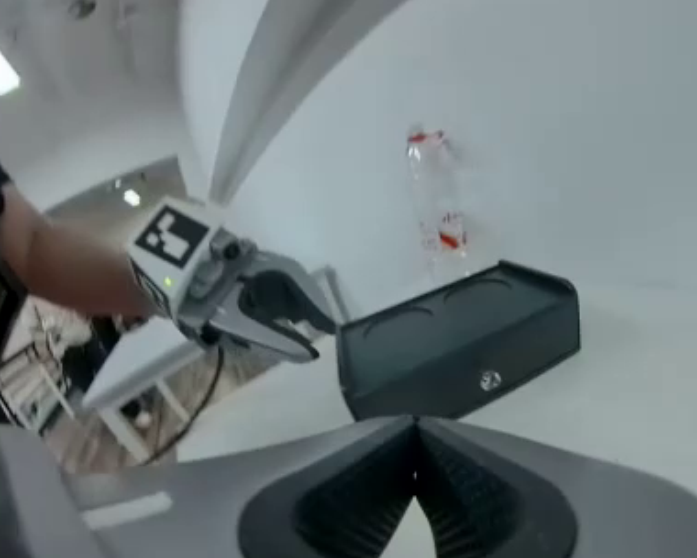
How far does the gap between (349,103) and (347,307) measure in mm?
769

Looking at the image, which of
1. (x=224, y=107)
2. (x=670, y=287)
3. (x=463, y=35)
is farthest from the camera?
(x=224, y=107)

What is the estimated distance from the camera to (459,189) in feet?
1.538

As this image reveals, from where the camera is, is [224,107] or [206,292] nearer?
[206,292]

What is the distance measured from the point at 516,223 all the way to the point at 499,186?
0.222 ft

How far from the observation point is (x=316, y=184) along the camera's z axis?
0.941 metres

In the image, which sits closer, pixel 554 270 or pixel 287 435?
pixel 287 435

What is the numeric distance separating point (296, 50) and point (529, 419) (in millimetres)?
1010

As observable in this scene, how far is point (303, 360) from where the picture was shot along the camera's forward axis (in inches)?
9.59

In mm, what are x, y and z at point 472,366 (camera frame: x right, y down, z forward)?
(105, 77, 217)

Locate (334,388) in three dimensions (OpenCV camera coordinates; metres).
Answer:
(-0.021, 0.142, 0.355)

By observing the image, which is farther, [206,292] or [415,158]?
[415,158]

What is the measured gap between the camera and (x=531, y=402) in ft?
0.677

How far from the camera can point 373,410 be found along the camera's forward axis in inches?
8.61

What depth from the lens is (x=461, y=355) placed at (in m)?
0.215

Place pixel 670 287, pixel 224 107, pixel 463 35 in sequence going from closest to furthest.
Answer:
1. pixel 670 287
2. pixel 463 35
3. pixel 224 107

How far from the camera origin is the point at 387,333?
0.950ft

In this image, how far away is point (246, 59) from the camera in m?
0.709

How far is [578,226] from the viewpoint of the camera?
308mm

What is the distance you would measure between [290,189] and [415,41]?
83.4cm

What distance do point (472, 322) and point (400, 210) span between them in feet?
1.428

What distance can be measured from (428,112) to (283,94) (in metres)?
0.683

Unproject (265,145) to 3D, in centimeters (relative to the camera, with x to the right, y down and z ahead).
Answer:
(-40.2, -60.6, 123.6)
